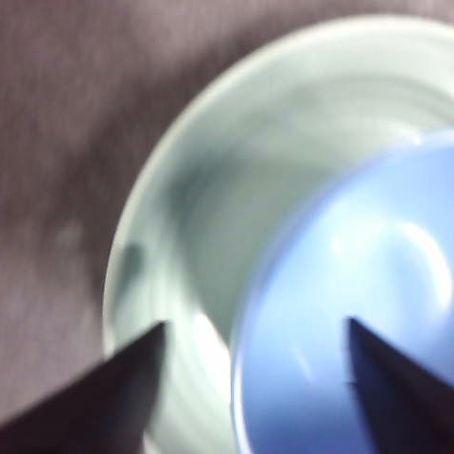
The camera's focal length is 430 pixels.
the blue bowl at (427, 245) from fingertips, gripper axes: right 67 mm / up 3 mm / forward 56 mm
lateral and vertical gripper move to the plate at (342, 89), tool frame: right 31 mm / up 63 mm
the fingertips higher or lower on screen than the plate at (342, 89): lower
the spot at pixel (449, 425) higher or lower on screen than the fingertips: lower
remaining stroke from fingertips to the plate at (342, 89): 66 mm
